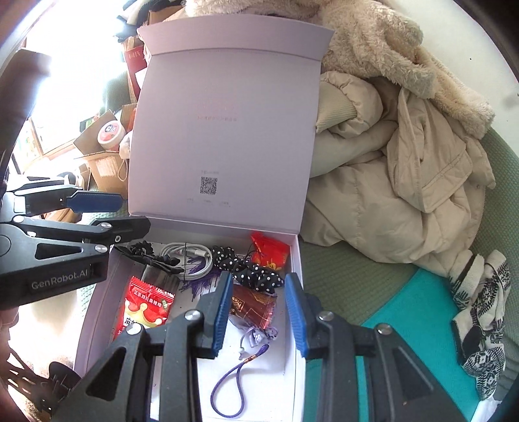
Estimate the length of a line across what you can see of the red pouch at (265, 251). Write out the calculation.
True size ~ 4.3 cm
Opposite edges: (253, 246), (286, 260)
Apparent size = sqrt((286 - 253)**2 + (260 - 246)**2) = 36 px
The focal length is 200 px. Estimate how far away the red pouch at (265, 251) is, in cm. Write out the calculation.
Depth = focal length * true size / apparent size = 200 * 4.3 / 36 = 23.9 cm
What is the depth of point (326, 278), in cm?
27.4
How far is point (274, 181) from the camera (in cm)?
22.3
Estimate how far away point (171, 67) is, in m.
0.18
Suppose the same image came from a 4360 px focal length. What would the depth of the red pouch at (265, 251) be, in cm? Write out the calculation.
Depth = focal length * true size / apparent size = 4360 * 4.3 / 36 = 520.8 cm
